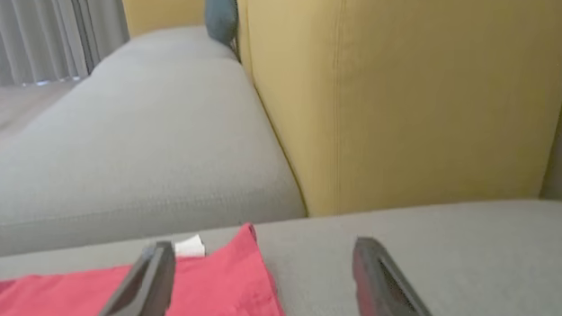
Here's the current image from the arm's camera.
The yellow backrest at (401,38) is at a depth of 19.8 inches.
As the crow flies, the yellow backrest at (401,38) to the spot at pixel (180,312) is 14.5 inches.
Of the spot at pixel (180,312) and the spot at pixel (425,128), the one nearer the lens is the spot at pixel (180,312).
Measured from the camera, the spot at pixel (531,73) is 21.0 inches away.
